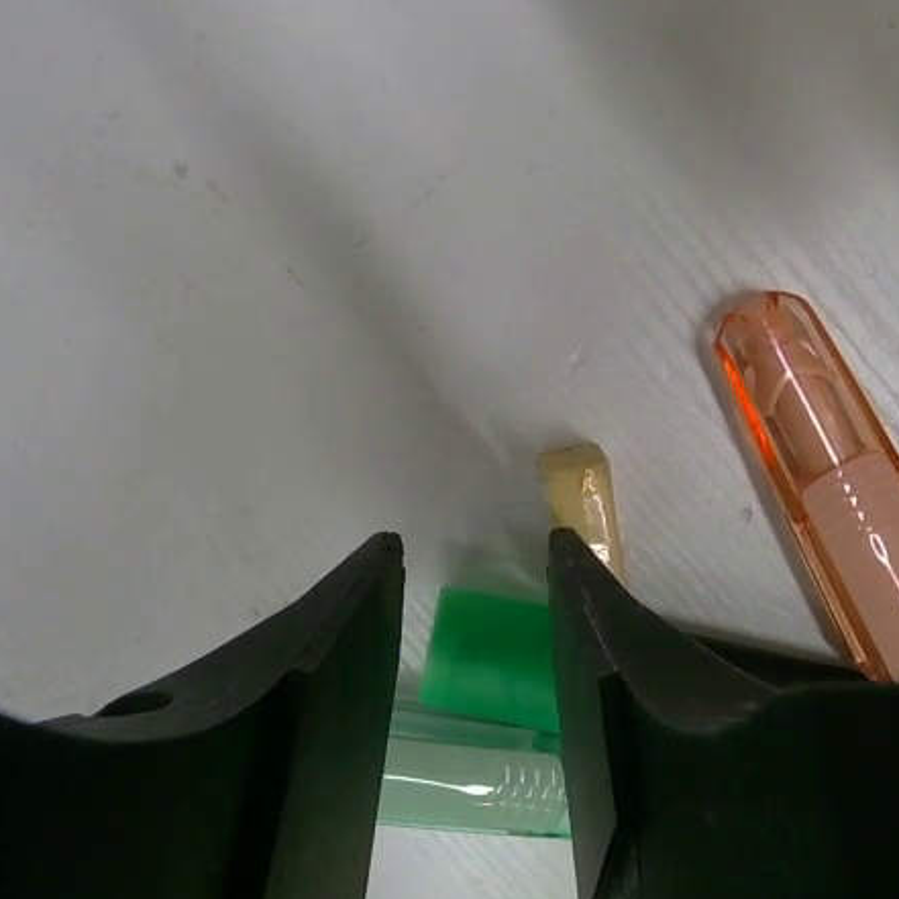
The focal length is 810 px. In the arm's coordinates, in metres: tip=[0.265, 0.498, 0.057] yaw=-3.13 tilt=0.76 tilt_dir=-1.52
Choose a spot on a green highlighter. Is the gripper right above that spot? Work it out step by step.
Green highlighter: pixel (496, 661)
Where the gripper would land: (484, 518)
Offset right in the image ≈ 0.003 m
Offset up in the image ≈ -0.027 m
Image right, in the arm's axes = (cos(yaw), sin(yaw)) = (cos(-3.13), sin(-3.13)) = (-1.000, -0.012)
Image up, in the arm's axes = (-sin(yaw), cos(yaw)) = (0.012, -1.000)
Move = offset right × image right + offset up × image up = 0.003 × (-1.000, -0.012) + (-0.027) × (0.012, -1.000) = (-0.003, 0.027) m
Goal = tip + move = (0.265, 0.498) + (-0.003, 0.027) = (0.262, 0.525) m
Length of the move = √((-0.003)² + 0.027²) = 0.027 m
Lined up (within 0.02 m)? 0.027 ≥ 0.02, so no
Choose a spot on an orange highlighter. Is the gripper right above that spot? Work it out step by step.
Orange highlighter: pixel (851, 518)
Where the gripper would land: (484, 518)
Offset right in the image ≈ 0.073 m
Offset up in the image ≈ 0.002 m
Image right, in the arm's axes = (cos(yaw), sin(yaw)) = (cos(-3.13), sin(-3.13)) = (-1.000, -0.012)
Image up, in the arm's axes = (-sin(yaw), cos(yaw)) = (0.012, -1.000)
Move = offset right × image right + offset up × image up = 0.073 × (-1.000, -0.012) + 0.002 × (0.012, -1.000) = (-0.073, -0.003) m
Goal = tip + move = (0.265, 0.498) + (-0.073, -0.003) = (0.192, 0.495) m
Length of the move = √((-0.073)² + (-0.003)²) = 0.073 m
Lined up (within 0.02 m)? 0.073 ≥ 0.02, so no
